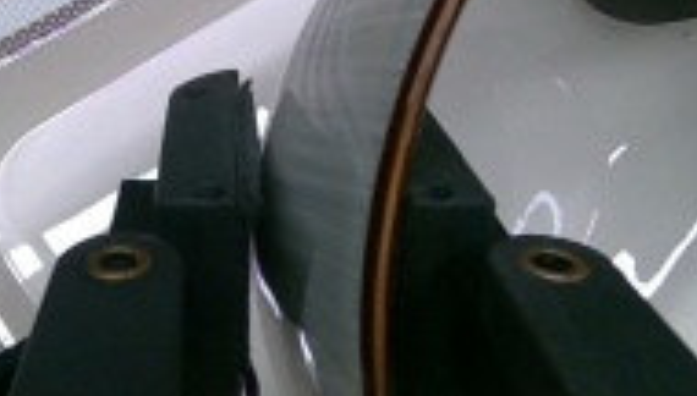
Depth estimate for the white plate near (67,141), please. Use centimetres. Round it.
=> It's 16 cm away.
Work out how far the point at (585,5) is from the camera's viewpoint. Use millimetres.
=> Maybe 140 mm.
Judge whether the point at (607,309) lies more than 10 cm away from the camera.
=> No
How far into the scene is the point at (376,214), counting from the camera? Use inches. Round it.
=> 3 in from the camera.
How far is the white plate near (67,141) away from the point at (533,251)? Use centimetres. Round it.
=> Somewhere around 12 cm.
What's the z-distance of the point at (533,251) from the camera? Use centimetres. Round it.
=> It's 8 cm away.
